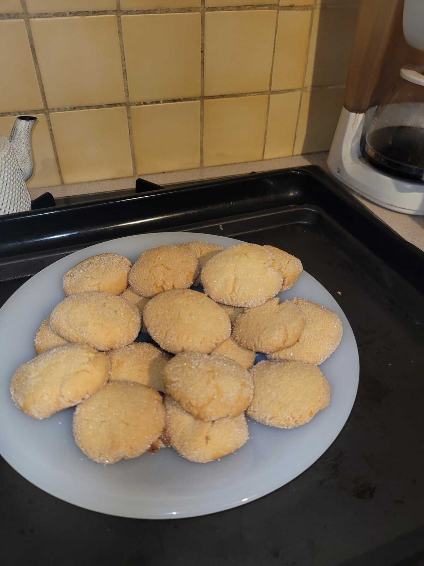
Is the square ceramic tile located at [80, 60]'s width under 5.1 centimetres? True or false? false
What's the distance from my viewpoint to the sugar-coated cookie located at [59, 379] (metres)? 0.431 metres
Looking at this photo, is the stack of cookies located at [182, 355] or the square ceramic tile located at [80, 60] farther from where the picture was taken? the square ceramic tile
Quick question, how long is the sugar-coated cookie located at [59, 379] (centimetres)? 7.2 centimetres
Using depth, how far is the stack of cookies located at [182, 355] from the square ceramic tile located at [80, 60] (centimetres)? 36.2 centimetres
